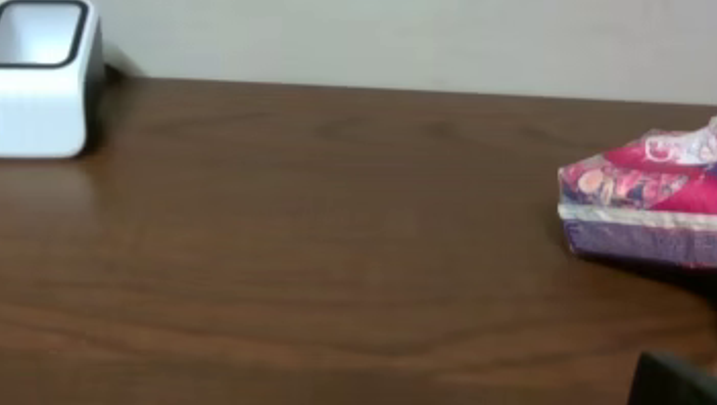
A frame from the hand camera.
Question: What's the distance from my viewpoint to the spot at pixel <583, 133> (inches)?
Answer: about 21.7 inches

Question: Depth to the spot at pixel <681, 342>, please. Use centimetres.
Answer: about 36.5 centimetres

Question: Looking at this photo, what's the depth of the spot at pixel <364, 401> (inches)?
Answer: about 12.2 inches

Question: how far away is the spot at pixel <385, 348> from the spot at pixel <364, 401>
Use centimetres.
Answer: about 3.6 centimetres

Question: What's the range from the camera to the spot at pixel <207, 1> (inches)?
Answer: about 21.1 inches

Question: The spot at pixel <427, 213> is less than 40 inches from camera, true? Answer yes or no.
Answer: yes

